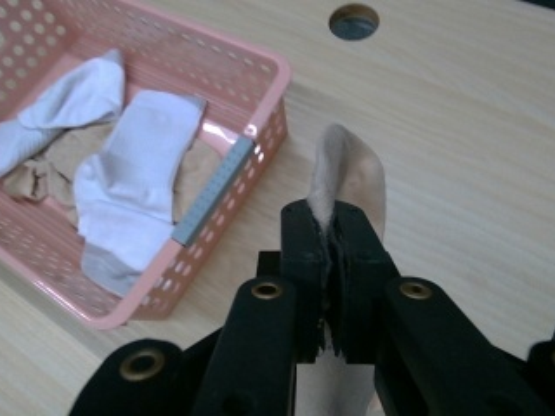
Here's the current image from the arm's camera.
Q1. What's the z-distance of the pink plastic basket at pixel (196, 68) from the camera?
A: 0.33 m
B: 0.56 m
A1. A

Q2. From the camera's point of view, which is nearer: pixel (538, 311) or pixel (392, 21)?
A: pixel (392, 21)
B: pixel (538, 311)
A2. B

Q3. distance from camera to pixel (292, 33)?
A: 1.02 m
B: 0.23 m
C: 0.62 m
D: 0.37 m
A3. D

Q4. So how far away from us is pixel (351, 292) in this picture?
A: 0.16 m
B: 0.08 m
A4. B

